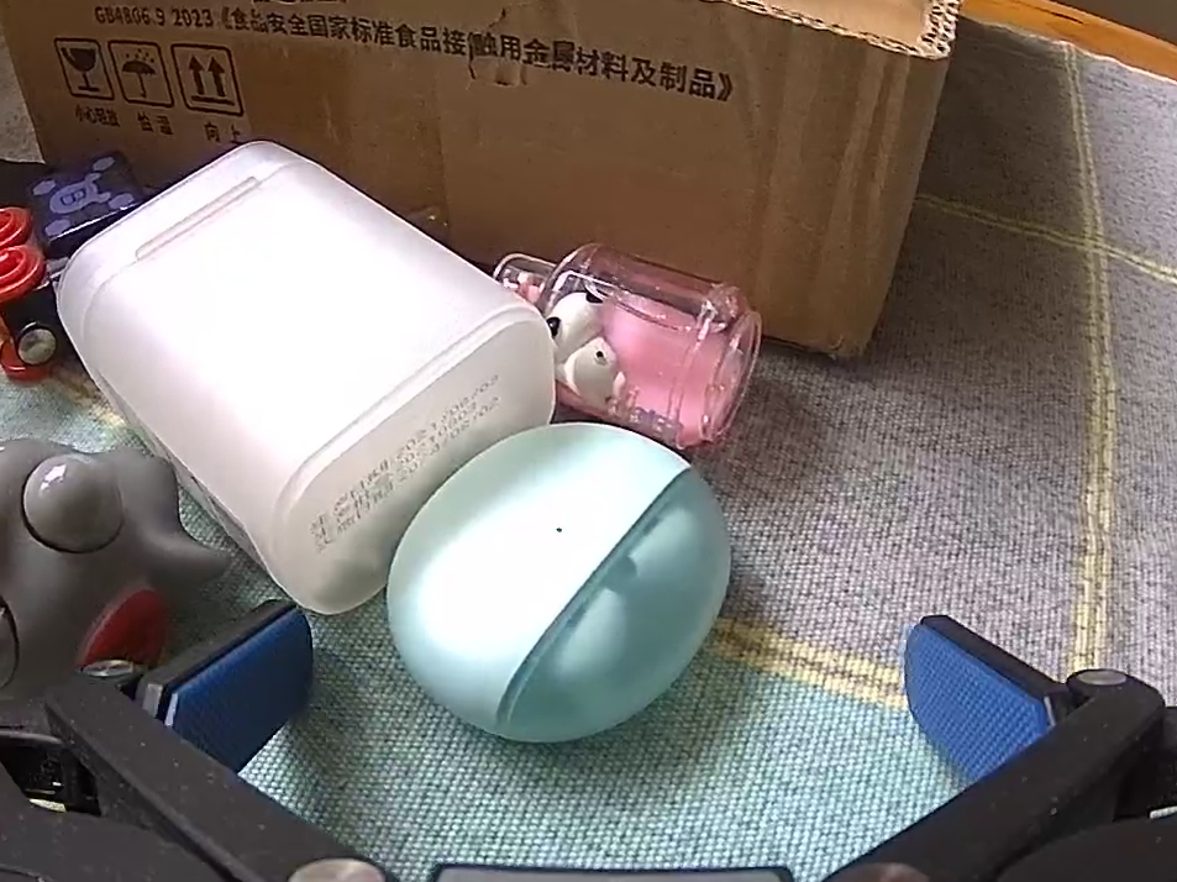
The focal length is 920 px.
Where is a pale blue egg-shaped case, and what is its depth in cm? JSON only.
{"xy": [556, 586], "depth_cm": 13.5}
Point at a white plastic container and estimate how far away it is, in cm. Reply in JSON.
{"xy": [316, 363], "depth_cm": 14.0}
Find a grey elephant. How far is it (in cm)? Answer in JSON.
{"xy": [35, 558], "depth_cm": 12.0}
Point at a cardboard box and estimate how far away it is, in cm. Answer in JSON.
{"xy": [735, 117], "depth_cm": 16.3}
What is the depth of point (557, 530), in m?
0.140
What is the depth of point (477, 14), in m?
0.165
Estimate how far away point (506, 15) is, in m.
0.164
